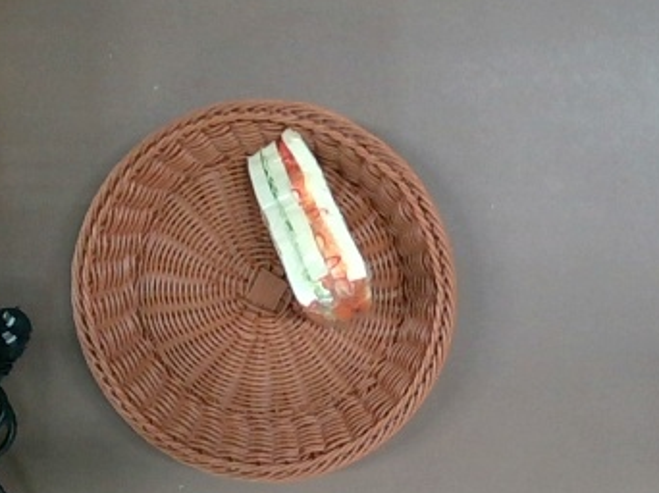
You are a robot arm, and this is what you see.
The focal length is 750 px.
| the sandwich located at (309, 228) / the basket located at (193, 378) distance | 0.180m. |
| the basket located at (193, 378) measured width | 0.290m. |
| closest to lens, the sandwich located at (309, 228) or the basket located at (193, 378) | The sandwich. |
